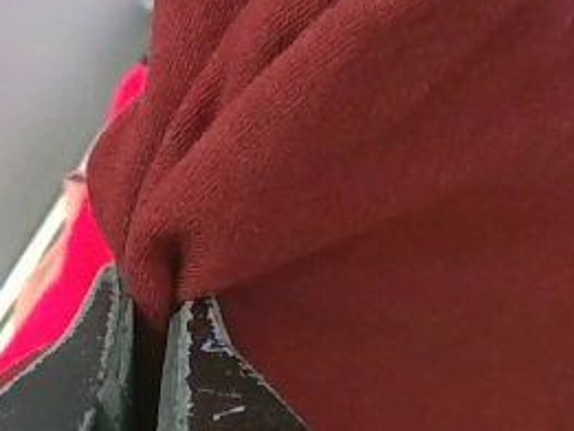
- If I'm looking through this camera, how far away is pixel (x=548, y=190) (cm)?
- Roughly 16.7 centimeters.
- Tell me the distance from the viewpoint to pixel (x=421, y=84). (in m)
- The camera is 0.138 meters from pixel (x=421, y=84).
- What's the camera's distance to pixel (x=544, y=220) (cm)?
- Depth: 17.0 centimeters.
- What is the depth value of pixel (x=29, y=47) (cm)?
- Roughly 47.3 centimeters from the viewpoint.
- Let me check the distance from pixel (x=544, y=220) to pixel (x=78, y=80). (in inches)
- Somewhere around 15.8 inches.
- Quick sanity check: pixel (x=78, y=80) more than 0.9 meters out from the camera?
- no
